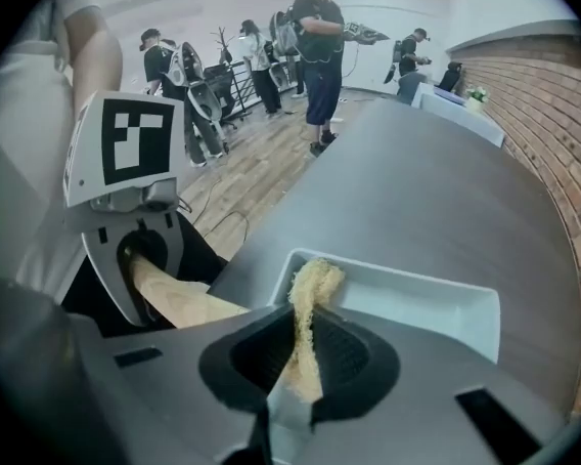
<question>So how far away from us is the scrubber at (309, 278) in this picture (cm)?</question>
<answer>11 centimetres.</answer>
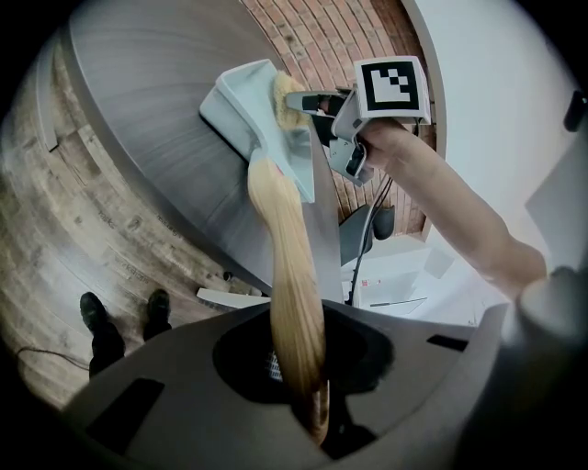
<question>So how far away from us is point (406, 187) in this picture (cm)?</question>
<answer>14 centimetres.</answer>
